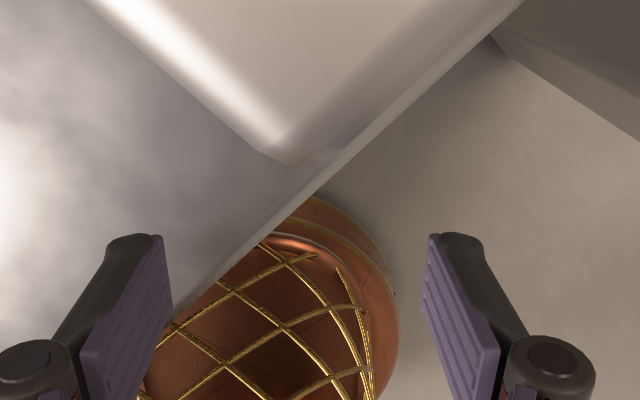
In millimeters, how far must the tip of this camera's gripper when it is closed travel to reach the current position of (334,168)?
102

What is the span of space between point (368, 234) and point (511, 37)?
48.8 cm

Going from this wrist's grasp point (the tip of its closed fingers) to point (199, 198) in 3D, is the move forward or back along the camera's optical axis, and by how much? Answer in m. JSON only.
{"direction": "forward", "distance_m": 0.097}

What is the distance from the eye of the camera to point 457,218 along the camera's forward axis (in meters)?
1.054

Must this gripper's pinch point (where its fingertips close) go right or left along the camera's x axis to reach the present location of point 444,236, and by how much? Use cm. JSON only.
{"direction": "right", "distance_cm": 3.8}

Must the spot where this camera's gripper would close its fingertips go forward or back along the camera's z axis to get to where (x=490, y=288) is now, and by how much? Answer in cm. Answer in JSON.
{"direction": "back", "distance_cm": 1.8}

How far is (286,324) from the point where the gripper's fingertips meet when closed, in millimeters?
593

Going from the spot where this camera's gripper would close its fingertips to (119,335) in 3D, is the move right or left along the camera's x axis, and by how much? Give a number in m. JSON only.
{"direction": "left", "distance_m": 0.035}

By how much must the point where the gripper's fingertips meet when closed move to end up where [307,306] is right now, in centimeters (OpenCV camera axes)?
(-1.5, 15.8, 76.1)

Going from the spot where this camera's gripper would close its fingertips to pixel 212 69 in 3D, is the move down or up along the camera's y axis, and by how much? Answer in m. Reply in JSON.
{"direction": "up", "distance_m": 0.043}

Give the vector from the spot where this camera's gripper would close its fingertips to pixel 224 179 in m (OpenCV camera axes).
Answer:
(-0.035, -0.032, 0.093)

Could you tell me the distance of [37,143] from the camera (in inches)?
8.55

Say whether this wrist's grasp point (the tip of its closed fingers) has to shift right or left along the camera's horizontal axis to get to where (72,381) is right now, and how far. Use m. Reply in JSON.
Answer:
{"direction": "left", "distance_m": 0.039}

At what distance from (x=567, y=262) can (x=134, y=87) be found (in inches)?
43.29

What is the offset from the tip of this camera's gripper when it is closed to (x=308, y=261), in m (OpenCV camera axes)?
(-0.013, 0.077, 0.725)

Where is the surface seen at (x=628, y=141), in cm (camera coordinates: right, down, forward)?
(58.0, -11.0, 98.6)

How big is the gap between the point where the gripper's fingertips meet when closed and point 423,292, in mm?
35

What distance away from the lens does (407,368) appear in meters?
1.245

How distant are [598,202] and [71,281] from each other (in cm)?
104.3

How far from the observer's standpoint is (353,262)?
89.3cm
